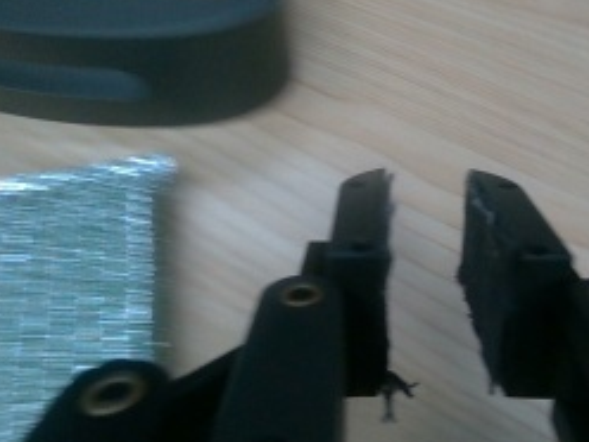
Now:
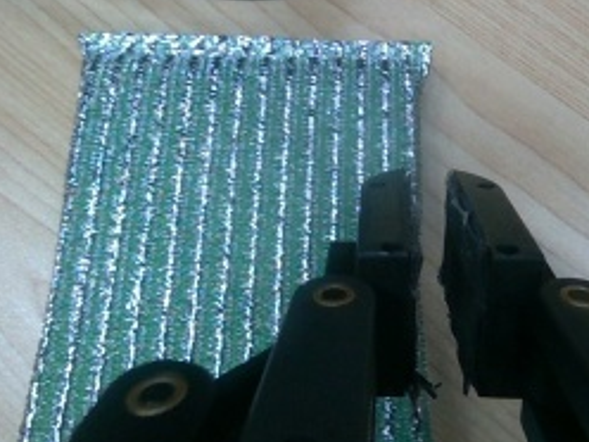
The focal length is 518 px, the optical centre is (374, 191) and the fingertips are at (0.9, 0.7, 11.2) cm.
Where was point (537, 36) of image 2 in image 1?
[468, 115]
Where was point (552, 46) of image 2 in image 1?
[482, 121]
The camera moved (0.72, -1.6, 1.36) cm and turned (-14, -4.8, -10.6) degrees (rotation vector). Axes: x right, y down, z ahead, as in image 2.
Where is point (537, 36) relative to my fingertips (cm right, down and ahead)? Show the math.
Same point in image 1: (468, 115)
Lens distortion: small
With the camera's turn undone = (468, 115) rotated by (14, 4.8, 10.6) degrees = (547, 1)
Shift in y = 1 - 36 = -35 px
Pixels from centre = 1 - 191 = -190 px
Depth = (focal length * move down - pixels from centre * move ahead) / shift = (518 * (-1.6) - (-190) * 1.36) / (-35) = (-828.8 - (-258.4)) / (-35) = -570.4 / (-35) = 16.3 cm
Right of the camera = (x - centre x) * depth / focal length = (537 - 374) * 16.3 / 518 = 5.1 cm
Down from the camera = (y - centre y) * depth / focal length = (36 - 191) * 16.3 / 518 = -4.9 cm
From the fingertips = (right, down, depth) - fingertips = (5.1, -4.9, 16.3) - (0.9, 0.7, 11.2) = (4.2, -5.6, 5.1) cm
Would the fingertips close on that exact spot? no
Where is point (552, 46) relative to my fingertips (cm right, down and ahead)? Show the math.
Same point in image 1: (482, 121)
Lens distortion: small
With the camera's turn undone = (482, 121) rotated by (14, 4.8, 10.6) degrees = (561, 10)
Shift in y = 10 - 46 = -36 px
Pixels from centre = 10 - 191 = -181 px
Depth = (focal length * move down - pixels from centre * move ahead) / shift = (518 * (-1.6) - (-181) * 1.36) / (-36) = (-828.8 - (-246.16)) / (-36) = -582.64 / (-36) = 16.2 cm
Right of the camera = (x - centre x) * depth / focal length = (552 - 374) * 16.2 / 518 = 5.6 cm
Down from the camera = (y - centre y) * depth / focal length = (46 - 191) * 16.2 / 518 = -4.5 cm
From the fingertips = (right, down, depth) - fingertips = (5.6, -4.5, 16.2) - (0.9, 0.7, 11.2) = (4.7, -5.2, 5.0) cm
Would the fingertips close on that exact spot? no
